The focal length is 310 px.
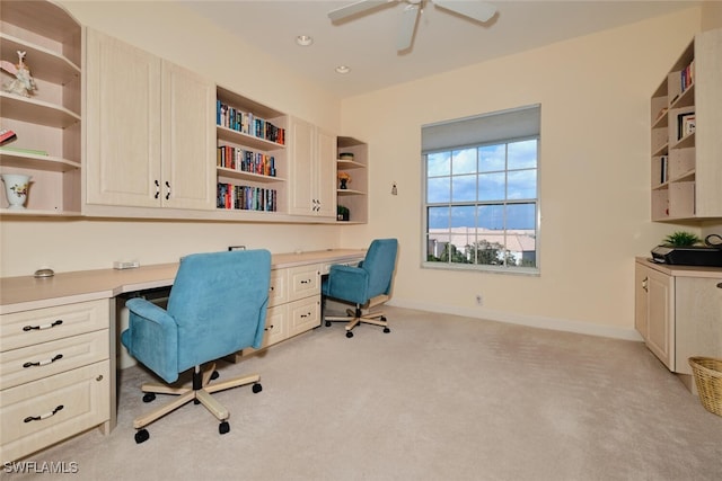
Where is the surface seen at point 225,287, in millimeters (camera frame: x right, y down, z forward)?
(-712, 248, 1649)

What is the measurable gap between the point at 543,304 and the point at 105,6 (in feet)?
15.4

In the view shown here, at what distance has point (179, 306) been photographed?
61.1 inches

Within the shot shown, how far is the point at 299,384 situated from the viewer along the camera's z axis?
2.16m

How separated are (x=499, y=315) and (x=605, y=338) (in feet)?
3.21

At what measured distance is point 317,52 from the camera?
139 inches

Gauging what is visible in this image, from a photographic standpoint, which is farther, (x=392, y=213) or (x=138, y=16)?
(x=392, y=213)

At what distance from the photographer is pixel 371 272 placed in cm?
316

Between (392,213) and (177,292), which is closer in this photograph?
(177,292)

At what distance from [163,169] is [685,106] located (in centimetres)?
399

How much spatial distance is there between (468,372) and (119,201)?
2723 mm

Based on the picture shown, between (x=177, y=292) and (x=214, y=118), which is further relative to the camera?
(x=214, y=118)

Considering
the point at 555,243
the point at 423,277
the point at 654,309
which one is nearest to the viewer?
the point at 654,309

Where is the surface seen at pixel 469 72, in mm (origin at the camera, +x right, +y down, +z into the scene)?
(1324, -2044, 3830)

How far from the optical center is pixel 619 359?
8.48 ft

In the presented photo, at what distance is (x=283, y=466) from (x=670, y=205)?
3.37m

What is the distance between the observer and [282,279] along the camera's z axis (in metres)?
2.83

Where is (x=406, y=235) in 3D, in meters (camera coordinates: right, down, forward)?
(0.62, -0.06, 4.29)

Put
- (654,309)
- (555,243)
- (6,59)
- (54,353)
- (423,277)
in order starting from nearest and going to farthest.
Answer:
(54,353) → (6,59) → (654,309) → (555,243) → (423,277)

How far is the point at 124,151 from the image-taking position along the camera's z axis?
209 cm

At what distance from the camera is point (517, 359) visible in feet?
8.50

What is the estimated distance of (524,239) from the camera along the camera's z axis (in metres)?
3.66

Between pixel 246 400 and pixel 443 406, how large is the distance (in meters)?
1.22
